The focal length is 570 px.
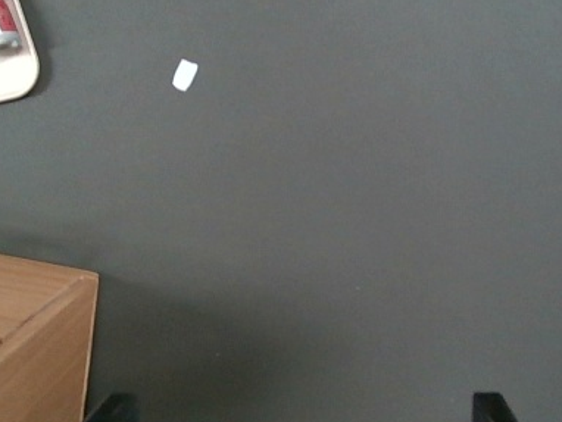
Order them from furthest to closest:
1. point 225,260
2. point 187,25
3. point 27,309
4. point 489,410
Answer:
point 225,260 → point 187,25 → point 27,309 → point 489,410

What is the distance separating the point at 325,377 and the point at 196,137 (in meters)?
0.30

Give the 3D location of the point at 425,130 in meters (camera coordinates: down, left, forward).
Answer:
(-0.084, -0.150, 0.575)

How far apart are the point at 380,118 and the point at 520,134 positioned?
147mm

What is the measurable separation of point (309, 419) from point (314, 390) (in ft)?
0.13

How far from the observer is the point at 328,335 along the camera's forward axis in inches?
25.10

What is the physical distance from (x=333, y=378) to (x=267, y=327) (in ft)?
0.32

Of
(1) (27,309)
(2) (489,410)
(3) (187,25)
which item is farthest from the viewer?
(3) (187,25)

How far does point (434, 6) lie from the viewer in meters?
0.54

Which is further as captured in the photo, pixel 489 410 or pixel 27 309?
pixel 27 309

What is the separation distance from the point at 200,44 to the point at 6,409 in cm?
36.4

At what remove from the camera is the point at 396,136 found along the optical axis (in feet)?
1.90

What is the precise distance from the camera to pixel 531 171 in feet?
1.89

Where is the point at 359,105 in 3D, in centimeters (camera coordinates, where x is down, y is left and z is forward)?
(-10.8, -8.1, 57.4)

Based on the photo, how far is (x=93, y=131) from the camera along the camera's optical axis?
59.9 centimetres

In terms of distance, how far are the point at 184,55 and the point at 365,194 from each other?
0.761 feet

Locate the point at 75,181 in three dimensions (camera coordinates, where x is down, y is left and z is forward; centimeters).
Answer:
(-3.1, 21.2, 61.3)

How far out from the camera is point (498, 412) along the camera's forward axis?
0.12m

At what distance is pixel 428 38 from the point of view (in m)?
0.55

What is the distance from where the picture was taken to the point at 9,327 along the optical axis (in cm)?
48.3

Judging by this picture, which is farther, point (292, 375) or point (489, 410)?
point (292, 375)

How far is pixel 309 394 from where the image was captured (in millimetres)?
656
